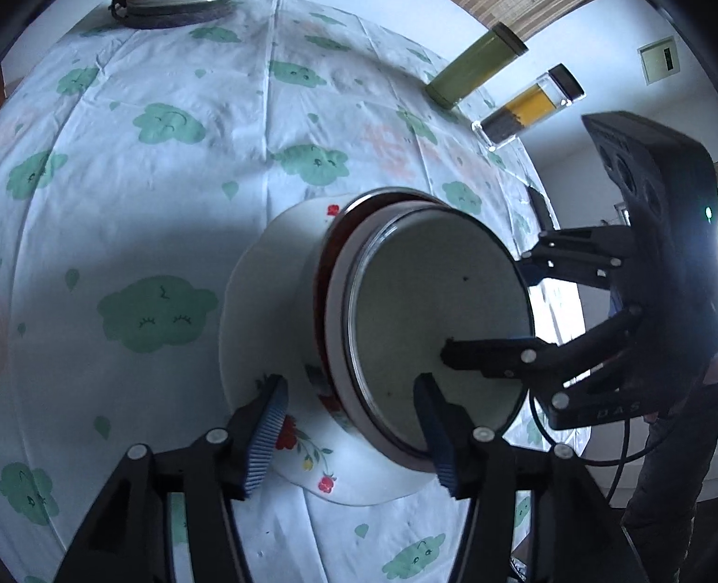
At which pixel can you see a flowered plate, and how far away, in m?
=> <311, 461>, 0.114 m
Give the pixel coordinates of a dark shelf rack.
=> The camera can't see the dark shelf rack from here.
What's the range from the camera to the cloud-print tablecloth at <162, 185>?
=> 0.143 m
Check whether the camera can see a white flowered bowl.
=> yes
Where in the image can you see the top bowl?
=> <432, 311>
